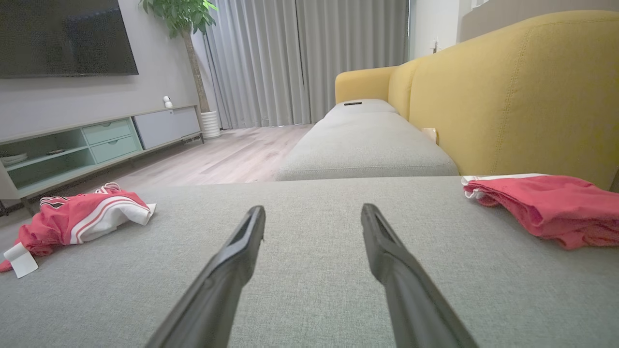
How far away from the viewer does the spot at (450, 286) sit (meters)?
0.23 meters
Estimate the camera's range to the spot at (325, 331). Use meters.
0.20 meters
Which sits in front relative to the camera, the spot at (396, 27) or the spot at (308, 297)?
The spot at (308, 297)
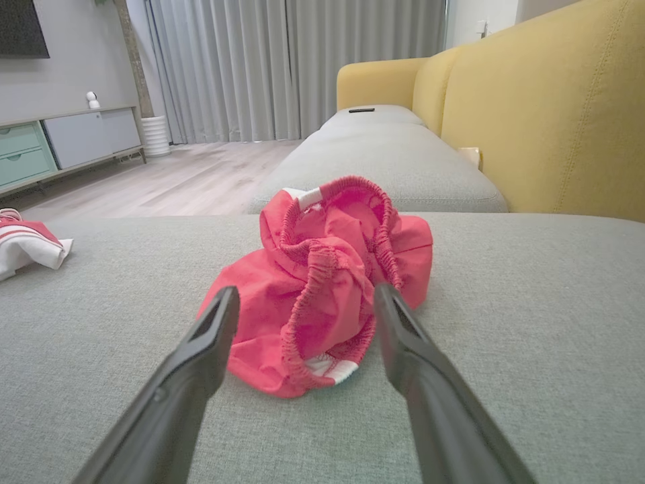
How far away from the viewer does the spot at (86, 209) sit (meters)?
1.89 meters
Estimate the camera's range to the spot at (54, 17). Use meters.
2.50 meters
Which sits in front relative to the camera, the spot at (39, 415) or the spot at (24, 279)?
The spot at (39, 415)
